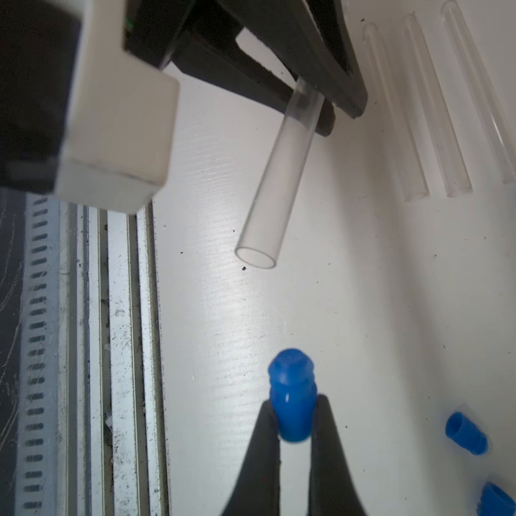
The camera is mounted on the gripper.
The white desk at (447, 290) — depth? Looks like 20.3 centimetres.
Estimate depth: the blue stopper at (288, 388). Depth: 8.6 centimetres.
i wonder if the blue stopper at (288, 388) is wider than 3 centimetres no
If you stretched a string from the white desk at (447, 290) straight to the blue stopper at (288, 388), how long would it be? 16.3 centimetres or so.
